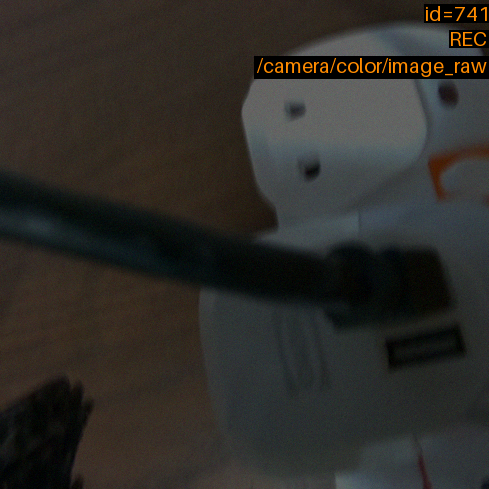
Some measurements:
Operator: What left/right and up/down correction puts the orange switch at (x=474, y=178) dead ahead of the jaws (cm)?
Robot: 4.9 cm to the right, 4.0 cm up
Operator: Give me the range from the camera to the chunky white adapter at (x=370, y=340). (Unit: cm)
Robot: approximately 7.8 cm
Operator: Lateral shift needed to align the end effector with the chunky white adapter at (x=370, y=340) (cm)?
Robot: 1.6 cm to the right
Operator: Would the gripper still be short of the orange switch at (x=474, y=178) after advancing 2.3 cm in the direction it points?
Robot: yep
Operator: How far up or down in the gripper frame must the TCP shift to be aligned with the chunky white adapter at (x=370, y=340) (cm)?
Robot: 2.3 cm up
